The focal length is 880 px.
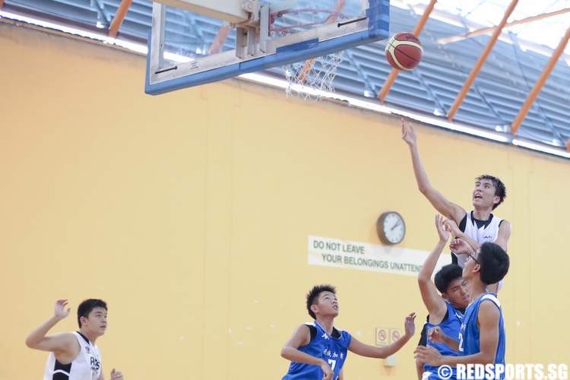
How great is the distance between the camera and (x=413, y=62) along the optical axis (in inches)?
253

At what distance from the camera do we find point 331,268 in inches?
364

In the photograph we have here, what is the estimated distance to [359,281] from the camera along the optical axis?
9.45 meters

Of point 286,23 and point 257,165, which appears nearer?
point 286,23

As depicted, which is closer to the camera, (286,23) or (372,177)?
(286,23)

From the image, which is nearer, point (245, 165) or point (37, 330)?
point (37, 330)

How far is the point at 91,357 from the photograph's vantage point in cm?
646

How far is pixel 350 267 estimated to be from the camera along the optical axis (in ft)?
30.8

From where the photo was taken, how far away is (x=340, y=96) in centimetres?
969

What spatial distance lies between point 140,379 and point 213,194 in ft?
6.15

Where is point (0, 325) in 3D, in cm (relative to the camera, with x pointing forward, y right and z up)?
(713, -230, -110)

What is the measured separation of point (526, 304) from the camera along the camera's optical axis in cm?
1087

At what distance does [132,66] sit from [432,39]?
416 cm

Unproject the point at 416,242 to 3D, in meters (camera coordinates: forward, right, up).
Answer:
(10.06, 1.50, -0.59)

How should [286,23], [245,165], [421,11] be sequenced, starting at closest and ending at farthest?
[286,23], [245,165], [421,11]

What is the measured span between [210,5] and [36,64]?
248 centimetres

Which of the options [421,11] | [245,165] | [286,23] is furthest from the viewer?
[421,11]

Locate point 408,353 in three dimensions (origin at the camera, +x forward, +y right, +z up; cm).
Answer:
(975, 136, -180)

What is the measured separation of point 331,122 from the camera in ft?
31.6

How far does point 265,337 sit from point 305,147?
2.06 meters

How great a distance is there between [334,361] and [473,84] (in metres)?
5.57

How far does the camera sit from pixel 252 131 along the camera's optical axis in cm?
895

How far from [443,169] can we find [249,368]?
3.59 m
